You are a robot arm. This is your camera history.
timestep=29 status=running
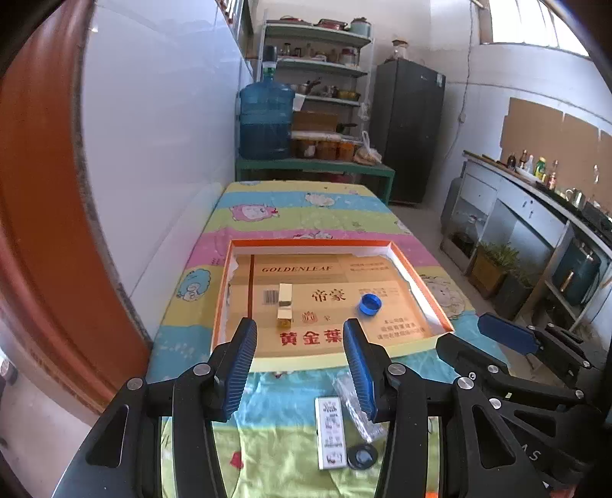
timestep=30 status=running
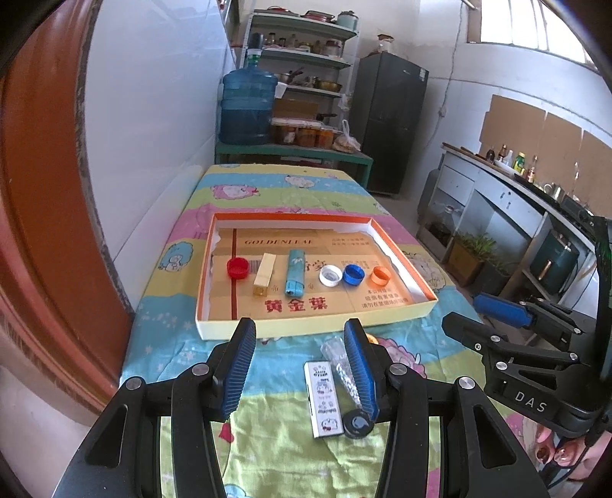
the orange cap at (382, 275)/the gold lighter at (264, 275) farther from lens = the orange cap
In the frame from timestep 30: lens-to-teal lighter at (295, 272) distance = 31cm
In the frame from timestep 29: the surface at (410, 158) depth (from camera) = 194cm
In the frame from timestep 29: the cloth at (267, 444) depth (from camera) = 17cm
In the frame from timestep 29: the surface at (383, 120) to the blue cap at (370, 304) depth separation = 147cm
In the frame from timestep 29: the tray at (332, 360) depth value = 24cm
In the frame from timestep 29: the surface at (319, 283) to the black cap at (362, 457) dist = 25cm
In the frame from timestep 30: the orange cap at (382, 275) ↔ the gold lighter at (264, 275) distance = 18cm
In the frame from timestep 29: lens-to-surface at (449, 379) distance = 23cm
